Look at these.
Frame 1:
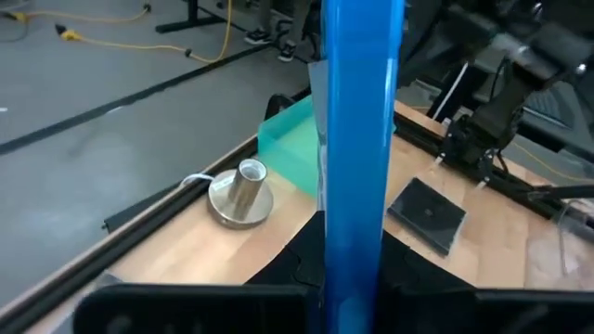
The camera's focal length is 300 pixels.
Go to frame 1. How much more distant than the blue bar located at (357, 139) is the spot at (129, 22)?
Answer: 2.43 meters
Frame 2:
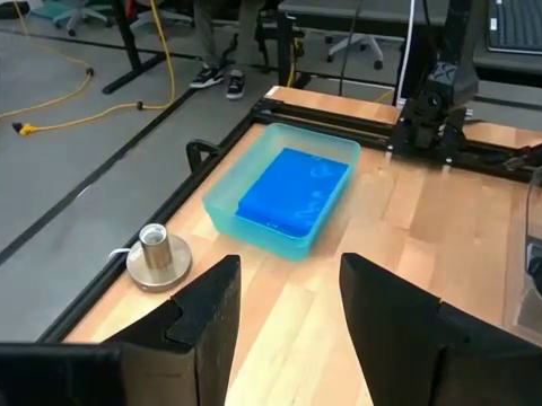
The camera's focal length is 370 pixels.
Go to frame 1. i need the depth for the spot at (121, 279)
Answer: 0.35 meters
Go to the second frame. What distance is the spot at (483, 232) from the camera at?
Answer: 0.60 meters
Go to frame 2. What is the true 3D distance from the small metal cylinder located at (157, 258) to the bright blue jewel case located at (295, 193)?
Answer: 0.25 meters
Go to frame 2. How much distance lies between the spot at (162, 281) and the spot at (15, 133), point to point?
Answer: 2.53 meters
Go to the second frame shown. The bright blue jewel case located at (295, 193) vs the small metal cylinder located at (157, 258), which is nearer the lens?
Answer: the small metal cylinder
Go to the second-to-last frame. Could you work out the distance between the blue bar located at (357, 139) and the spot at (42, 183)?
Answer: 1.71 meters
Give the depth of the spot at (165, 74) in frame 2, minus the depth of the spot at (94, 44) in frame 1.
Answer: 0.80 meters
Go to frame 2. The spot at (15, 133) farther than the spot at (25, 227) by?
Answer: 0.61 meters
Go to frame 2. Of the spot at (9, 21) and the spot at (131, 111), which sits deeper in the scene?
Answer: the spot at (9, 21)
